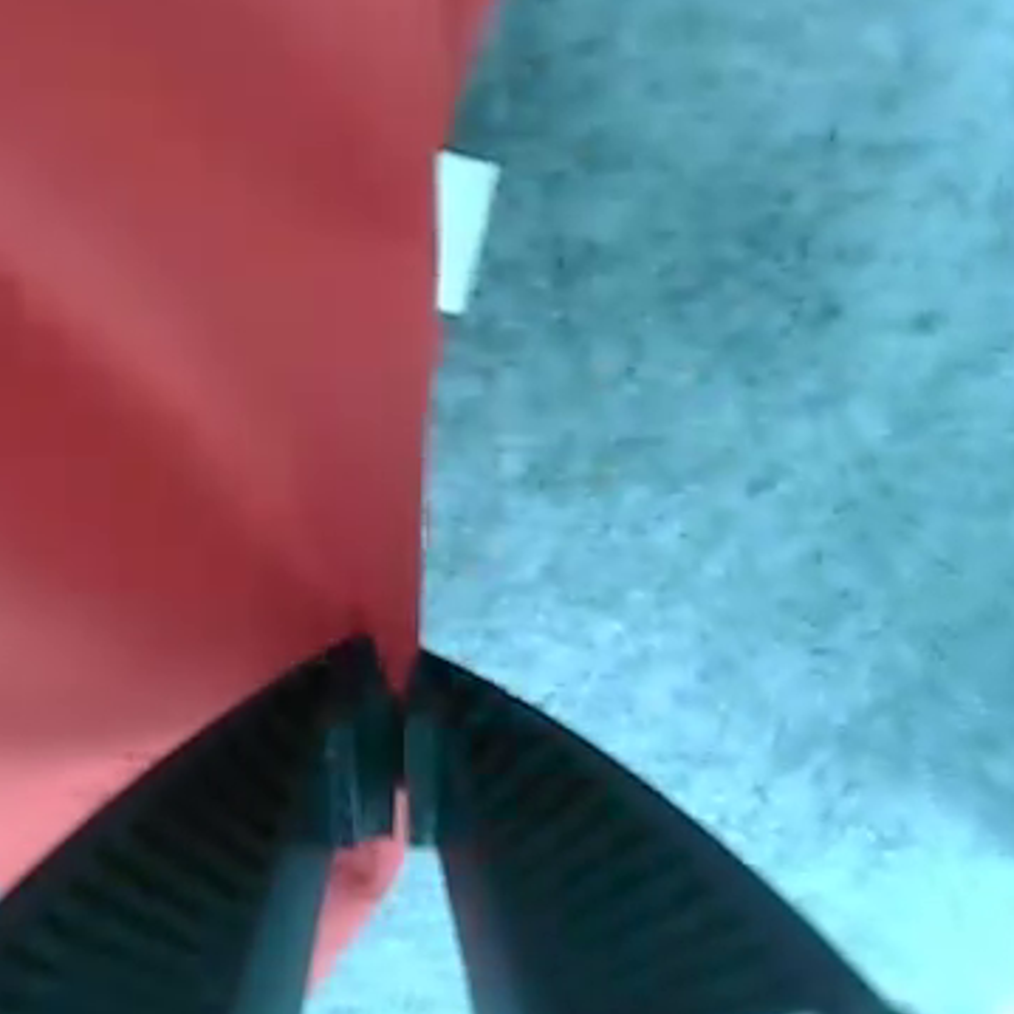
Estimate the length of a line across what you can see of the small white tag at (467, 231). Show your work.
Physical span ≈ 1.5 cm
Edges: (467, 156), (467, 306)
Apparent span = 306 - 156 = 150 px
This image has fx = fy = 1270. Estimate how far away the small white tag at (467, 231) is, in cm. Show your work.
Distance from the camera = focal length · physical span / apparent span = 1270 · 1.5 / 150 = 12.7 cm
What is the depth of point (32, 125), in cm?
10.1
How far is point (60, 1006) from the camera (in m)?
0.083
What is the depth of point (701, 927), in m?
0.091
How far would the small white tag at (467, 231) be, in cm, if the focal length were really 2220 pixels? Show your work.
Distance from the camera = focal length · physical span / apparent span = 2220 · 1.5 / 150 = 22.2 cm
